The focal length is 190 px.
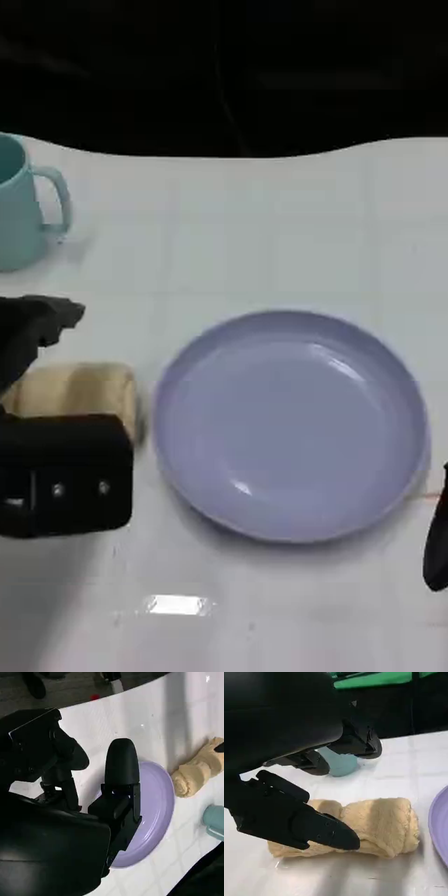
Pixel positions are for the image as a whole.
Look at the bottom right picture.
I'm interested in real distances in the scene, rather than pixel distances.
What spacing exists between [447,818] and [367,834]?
0.107 metres

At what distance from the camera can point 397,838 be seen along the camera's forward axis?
175mm

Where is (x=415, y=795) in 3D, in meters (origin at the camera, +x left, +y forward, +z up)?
(-0.118, 0.274, -0.018)

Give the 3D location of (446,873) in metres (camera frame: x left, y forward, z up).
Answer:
(-0.105, 0.170, -0.086)

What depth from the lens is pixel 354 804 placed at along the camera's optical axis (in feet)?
0.704

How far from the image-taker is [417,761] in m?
0.351

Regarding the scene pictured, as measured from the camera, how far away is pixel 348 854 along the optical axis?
0.734ft

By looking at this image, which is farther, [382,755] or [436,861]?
[382,755]

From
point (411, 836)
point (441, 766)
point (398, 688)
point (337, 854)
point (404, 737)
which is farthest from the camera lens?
point (398, 688)

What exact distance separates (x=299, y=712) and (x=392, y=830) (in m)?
0.147

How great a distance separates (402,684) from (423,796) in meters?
0.551

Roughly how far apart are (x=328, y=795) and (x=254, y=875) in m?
0.167

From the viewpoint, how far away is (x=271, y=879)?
0.752 ft

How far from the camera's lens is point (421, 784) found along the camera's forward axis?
29.1cm

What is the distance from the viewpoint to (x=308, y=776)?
43.8 centimetres

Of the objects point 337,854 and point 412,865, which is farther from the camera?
point 337,854

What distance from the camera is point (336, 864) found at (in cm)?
21.8

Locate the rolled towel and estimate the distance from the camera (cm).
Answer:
(374, 827), 18.4 cm
